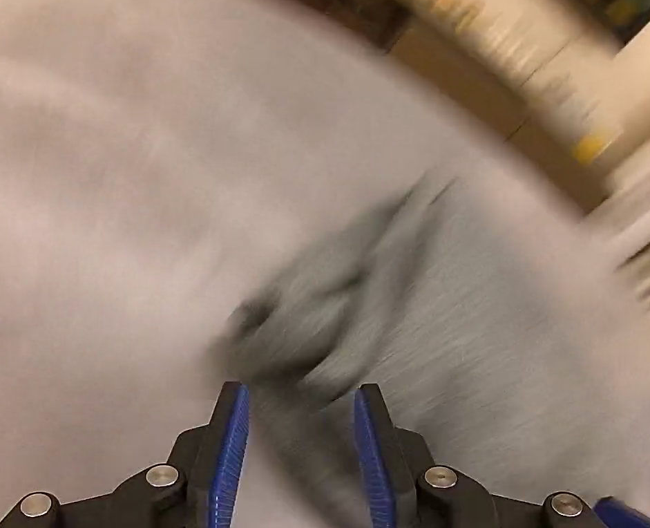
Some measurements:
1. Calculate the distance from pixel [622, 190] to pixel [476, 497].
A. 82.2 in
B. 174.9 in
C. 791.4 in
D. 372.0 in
A
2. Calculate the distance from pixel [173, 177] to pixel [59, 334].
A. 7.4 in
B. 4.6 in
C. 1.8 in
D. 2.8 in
B
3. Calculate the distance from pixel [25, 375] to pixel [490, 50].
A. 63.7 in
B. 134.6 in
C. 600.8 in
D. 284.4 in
A
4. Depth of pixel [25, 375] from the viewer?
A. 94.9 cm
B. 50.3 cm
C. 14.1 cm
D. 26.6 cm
C
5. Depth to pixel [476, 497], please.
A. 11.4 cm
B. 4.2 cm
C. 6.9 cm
C
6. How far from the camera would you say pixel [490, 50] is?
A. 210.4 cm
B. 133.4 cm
B
